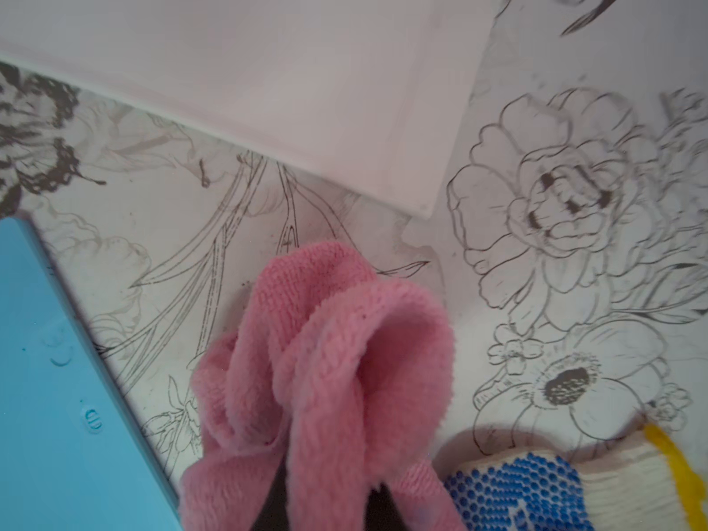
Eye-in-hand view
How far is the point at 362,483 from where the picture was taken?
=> Around 0.068 m.
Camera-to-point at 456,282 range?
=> Close to 0.148 m.
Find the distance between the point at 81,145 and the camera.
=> Around 0.128 m.
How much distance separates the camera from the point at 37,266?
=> I'd say 0.123 m.
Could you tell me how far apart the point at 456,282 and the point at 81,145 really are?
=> approx 0.188 m
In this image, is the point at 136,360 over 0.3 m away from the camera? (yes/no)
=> No.
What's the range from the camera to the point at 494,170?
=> Depth: 0.149 m.
